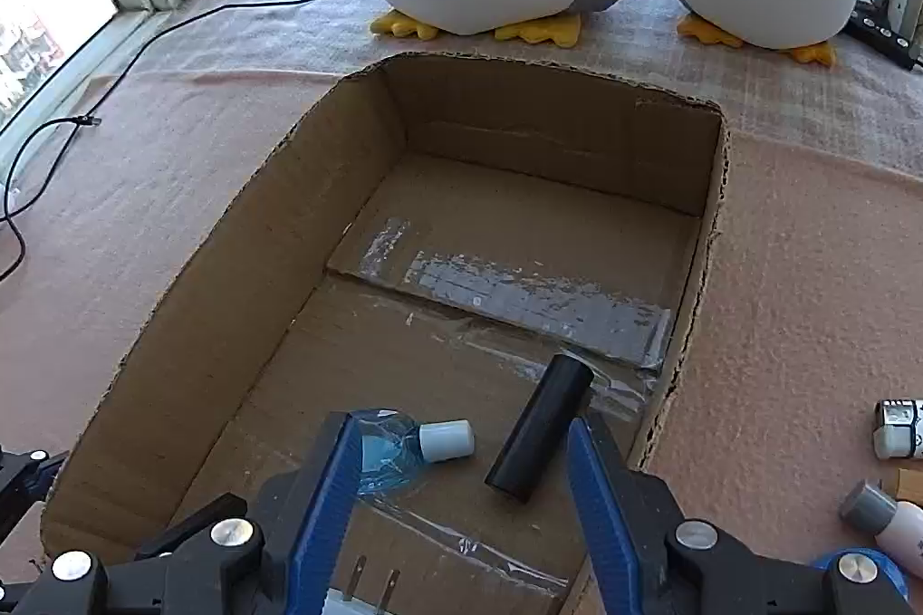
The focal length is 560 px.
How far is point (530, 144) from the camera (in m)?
0.243
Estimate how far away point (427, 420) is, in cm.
20.3
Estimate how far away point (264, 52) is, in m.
0.404
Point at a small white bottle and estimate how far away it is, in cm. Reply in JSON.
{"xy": [910, 542], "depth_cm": 12.5}
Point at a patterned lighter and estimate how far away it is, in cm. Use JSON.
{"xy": [910, 427], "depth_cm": 15.1}
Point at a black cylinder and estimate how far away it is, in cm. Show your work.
Location: (543, 423)
Edges: (504, 493), (579, 360)
Apparent span = √((579 - 504)² + (493 - 360)²) = 153 px
Actual span ≈ 5.1 cm
Depth = focal length × actual span / apparent span = 560 × 5.1 / 153 = 18.7 cm
